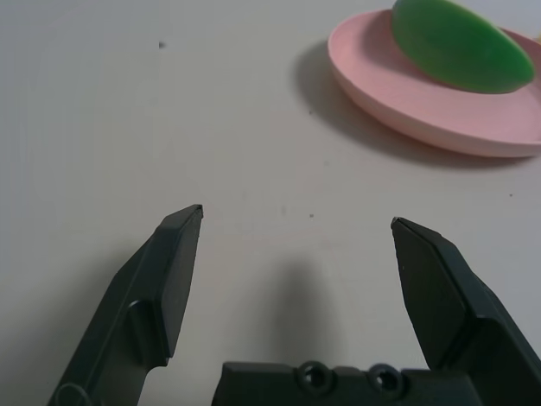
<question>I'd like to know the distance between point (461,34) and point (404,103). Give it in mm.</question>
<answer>About 62mm.</answer>
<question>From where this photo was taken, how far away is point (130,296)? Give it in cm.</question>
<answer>It's about 7.9cm away.</answer>
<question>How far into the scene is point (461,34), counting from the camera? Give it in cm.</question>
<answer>Maybe 24.3cm.</answer>
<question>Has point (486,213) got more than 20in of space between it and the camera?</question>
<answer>no</answer>
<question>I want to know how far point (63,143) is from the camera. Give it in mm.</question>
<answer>It's 221mm away.</answer>
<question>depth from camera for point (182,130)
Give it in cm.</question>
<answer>About 23.0cm from the camera.</answer>
